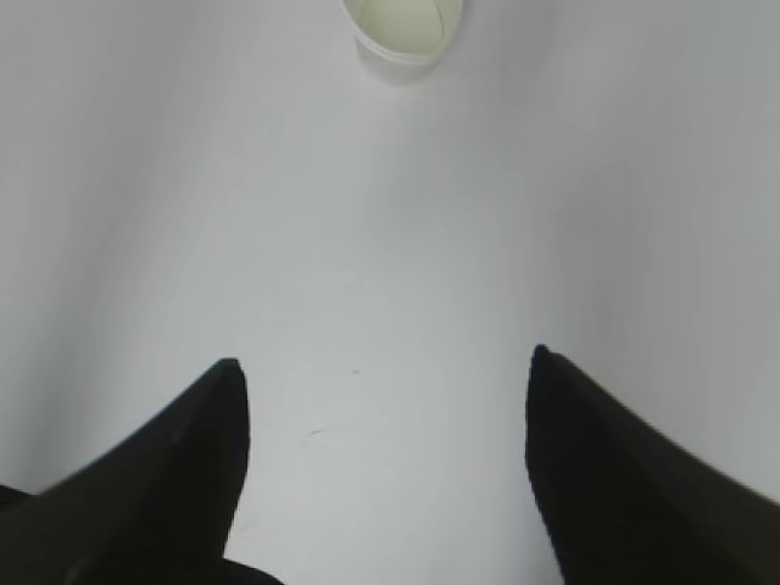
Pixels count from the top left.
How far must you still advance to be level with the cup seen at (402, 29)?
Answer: Estimated 32.0 centimeters.
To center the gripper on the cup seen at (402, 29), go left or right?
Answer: From what I can see, right.
